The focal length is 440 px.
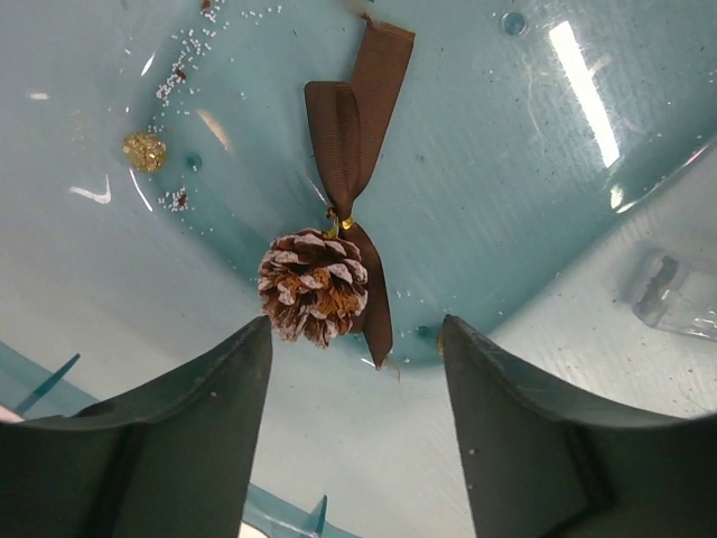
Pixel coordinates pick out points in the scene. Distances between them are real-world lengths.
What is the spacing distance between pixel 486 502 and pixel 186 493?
0.207 feet

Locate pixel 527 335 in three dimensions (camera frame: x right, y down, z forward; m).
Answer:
(0.081, 0.031, 0.214)

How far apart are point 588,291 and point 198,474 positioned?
0.187 m

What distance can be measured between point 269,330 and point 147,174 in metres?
0.092

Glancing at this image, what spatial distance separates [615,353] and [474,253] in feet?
0.311

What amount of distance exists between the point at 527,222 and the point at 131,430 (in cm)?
17.5

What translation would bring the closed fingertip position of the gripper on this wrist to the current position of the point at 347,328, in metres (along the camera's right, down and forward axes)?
(-0.004, 0.005, 0.024)

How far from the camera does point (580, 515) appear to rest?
2.39 inches

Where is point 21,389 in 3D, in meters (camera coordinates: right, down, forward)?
(-0.177, 0.061, 0.225)

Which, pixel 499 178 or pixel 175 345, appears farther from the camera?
pixel 175 345

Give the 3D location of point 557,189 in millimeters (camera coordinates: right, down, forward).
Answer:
(83, -35, 186)

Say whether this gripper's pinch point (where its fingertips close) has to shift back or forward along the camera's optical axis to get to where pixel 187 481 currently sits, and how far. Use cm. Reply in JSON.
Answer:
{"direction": "back", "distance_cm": 7.4}

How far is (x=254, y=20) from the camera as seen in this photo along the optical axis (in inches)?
6.29

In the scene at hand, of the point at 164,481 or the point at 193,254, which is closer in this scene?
the point at 164,481

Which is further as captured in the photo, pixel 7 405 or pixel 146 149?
pixel 7 405

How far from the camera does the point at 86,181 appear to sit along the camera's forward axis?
178 millimetres

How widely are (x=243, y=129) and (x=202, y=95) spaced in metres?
0.020

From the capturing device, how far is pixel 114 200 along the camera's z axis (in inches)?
7.12

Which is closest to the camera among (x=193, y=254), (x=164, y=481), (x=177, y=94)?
(x=164, y=481)

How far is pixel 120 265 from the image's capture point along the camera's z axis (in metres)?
0.194

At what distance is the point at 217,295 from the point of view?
0.654 feet

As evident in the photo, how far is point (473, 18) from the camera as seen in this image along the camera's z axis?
0.526 feet

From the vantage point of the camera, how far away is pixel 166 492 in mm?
68

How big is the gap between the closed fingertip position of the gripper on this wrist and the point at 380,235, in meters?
0.057

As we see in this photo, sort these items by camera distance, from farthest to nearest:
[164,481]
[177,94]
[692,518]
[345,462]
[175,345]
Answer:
1. [345,462]
2. [175,345]
3. [177,94]
4. [164,481]
5. [692,518]

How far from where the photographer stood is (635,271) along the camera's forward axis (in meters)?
0.200

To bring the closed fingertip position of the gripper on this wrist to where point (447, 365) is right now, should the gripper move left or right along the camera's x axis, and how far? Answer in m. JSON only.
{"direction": "right", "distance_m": 0.029}
